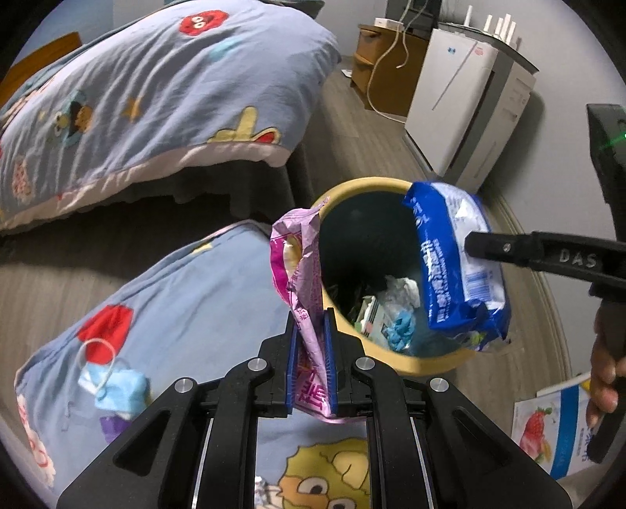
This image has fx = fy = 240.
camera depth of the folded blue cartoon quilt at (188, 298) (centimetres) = 22.8
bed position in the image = (137, 98)
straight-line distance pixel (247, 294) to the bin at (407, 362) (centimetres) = 16.7
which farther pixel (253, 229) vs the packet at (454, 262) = pixel (253, 229)
